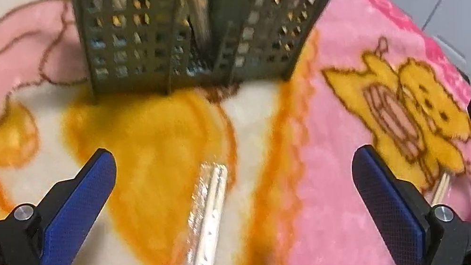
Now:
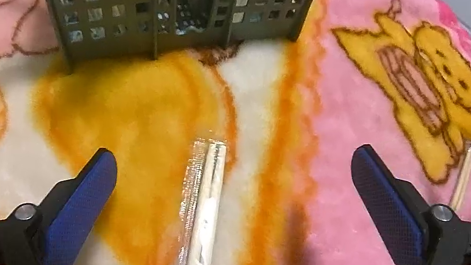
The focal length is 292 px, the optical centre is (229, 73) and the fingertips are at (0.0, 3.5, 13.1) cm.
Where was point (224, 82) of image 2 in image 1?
[227, 116]
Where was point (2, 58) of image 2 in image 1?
[31, 86]
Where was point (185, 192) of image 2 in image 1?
[194, 205]
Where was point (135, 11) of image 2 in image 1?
[154, 55]
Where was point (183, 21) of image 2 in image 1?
[192, 62]
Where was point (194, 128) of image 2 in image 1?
[202, 155]
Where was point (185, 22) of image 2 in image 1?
[194, 63]
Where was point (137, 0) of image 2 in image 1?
[156, 47]
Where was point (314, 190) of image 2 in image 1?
[299, 207]
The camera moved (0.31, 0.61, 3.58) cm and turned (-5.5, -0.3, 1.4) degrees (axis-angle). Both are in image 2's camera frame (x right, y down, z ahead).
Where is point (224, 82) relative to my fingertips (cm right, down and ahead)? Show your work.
In image 1: (227, 116)
Lens distortion: small
With the camera's turn undone = (227, 116) rotated by (5.5, 0.3, -1.4) degrees = (229, 88)
Parallax in y = 88 − 82 = 6 px, too small to triangulate
Depth by eye ≈ 18.7 cm
Right of the camera = (x − centre x) × depth / focal length = (224 − 229) × 18.7 / 292 = -0.3 cm
Down from the camera = (y − centre y) × depth / focal length = (82 − 73) × 18.7 / 292 = 0.6 cm
From the fingertips = (right, down, depth) − fingertips = (-0.3, 0.6, 18.7) − (0.0, 3.5, 13.1) = (-0.3, -2.9, 5.6) cm
If I closed now, would that point be between the fingertips? no
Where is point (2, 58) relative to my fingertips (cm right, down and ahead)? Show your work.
In image 1: (31, 86)
Lens distortion: too large to triangulate
Depth by eye ≈ 16.2 cm
Right of the camera ≈ -16.2 cm
Down from the camera ≈ -1.1 cm
From the fingertips = (right, down, depth) − fingertips = (-16.2, -1.1, 16.2) − (0.0, 3.5, 13.1) = (-16.2, -4.6, 3.1) cm
If I closed now, would that point be between the fingertips? no
